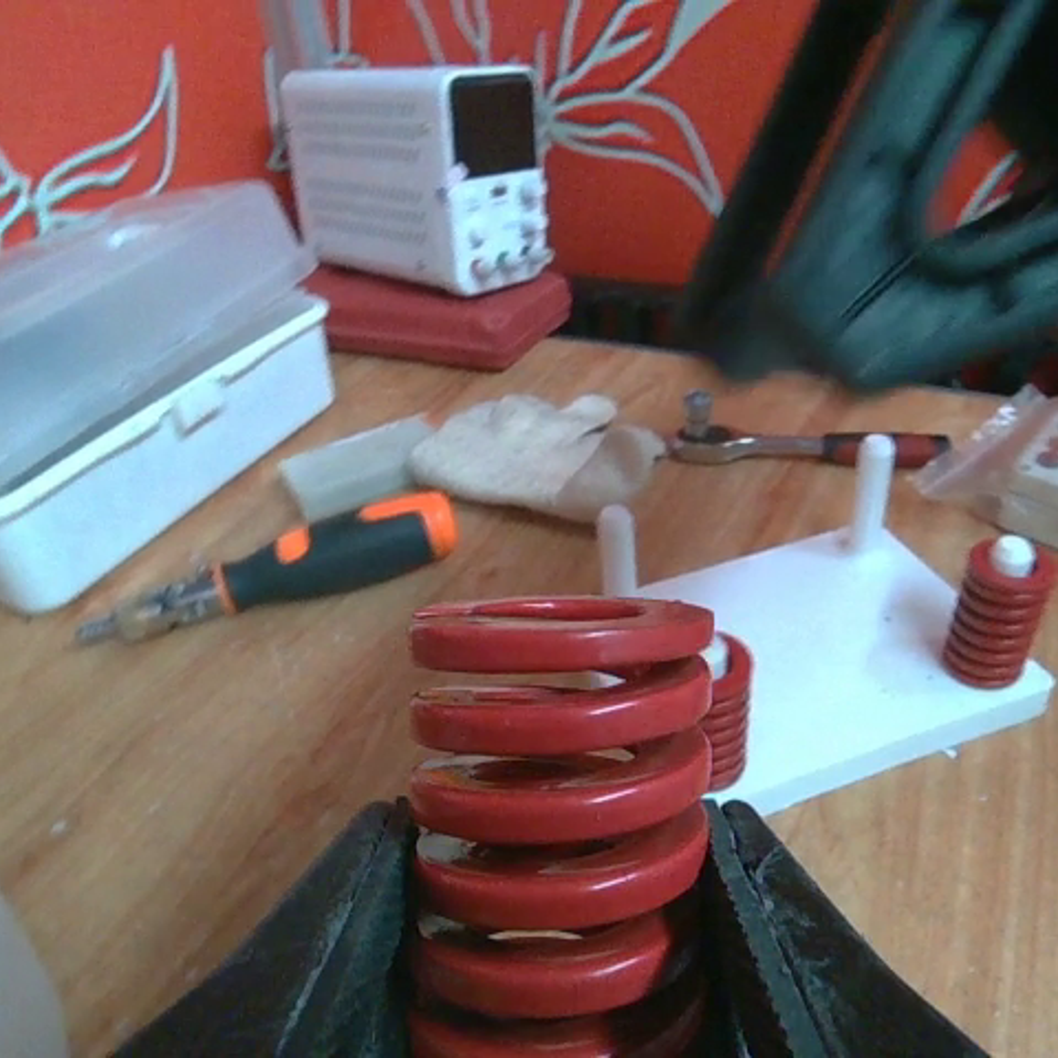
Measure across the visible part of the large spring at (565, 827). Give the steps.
Actual size ~ 2.4 cm
Opposite edges: (422, 827), (706, 827)
Apparent size = 706 - 422 = 284 px
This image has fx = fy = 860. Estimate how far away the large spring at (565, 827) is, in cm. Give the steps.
Distance = focal length * actual size / apparent size = 860 * 2.4 / 284 = 7.3 cm
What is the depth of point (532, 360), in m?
0.632
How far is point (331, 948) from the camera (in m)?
0.061
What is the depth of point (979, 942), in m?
0.265
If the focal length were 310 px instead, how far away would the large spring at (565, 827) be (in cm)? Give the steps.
Distance = focal length * actual size / apparent size = 310 * 2.4 / 284 = 2.6 cm
